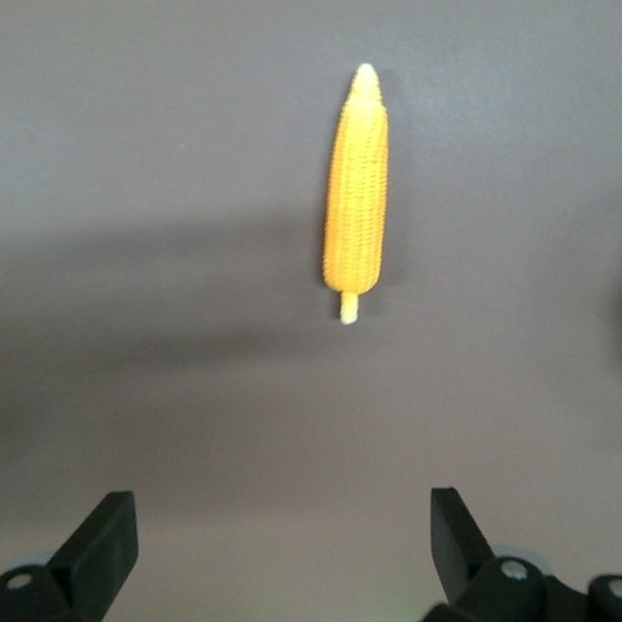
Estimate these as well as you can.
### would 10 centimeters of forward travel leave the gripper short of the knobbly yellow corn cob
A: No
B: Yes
B: Yes

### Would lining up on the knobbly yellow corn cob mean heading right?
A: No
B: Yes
B: Yes

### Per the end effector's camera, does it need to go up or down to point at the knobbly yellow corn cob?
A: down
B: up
B: up

